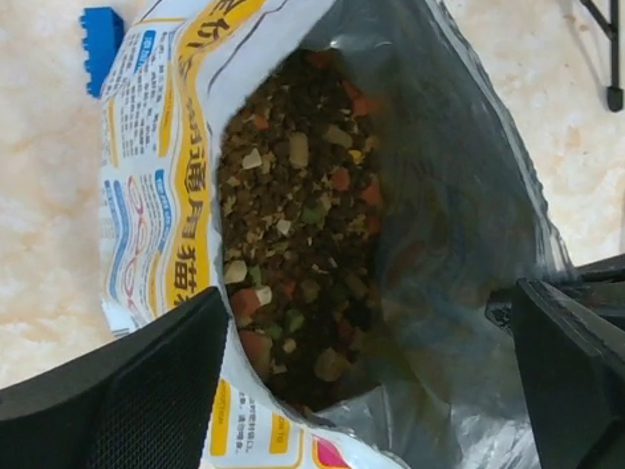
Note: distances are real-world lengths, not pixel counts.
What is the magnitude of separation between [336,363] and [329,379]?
0.034 ft

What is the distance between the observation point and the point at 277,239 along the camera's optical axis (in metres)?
0.337

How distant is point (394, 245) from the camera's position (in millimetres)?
344

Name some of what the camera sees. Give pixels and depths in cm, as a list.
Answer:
- block (100, 44): 42.6 cm
- kibble (296, 235): 34.4 cm

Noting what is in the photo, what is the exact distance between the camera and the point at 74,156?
0.462m

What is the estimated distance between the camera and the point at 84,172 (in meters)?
0.463

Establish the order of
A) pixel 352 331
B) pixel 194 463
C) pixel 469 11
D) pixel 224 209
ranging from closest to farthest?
pixel 194 463
pixel 224 209
pixel 352 331
pixel 469 11

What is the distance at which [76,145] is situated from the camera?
462 mm

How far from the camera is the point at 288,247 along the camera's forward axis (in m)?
0.342

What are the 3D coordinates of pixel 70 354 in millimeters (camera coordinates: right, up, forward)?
(-188, -93, 474)

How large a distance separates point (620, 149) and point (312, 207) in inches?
11.83

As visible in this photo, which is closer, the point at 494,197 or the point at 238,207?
the point at 494,197

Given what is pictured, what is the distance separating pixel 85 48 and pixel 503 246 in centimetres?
34.3

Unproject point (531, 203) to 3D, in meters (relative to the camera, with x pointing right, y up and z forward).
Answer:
(0.081, 0.011, 0.205)

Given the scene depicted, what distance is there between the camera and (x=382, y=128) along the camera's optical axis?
34.1 cm

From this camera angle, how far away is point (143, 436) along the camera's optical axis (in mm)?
95

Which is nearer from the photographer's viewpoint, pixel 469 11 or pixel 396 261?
pixel 396 261

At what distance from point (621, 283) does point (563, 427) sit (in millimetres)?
94
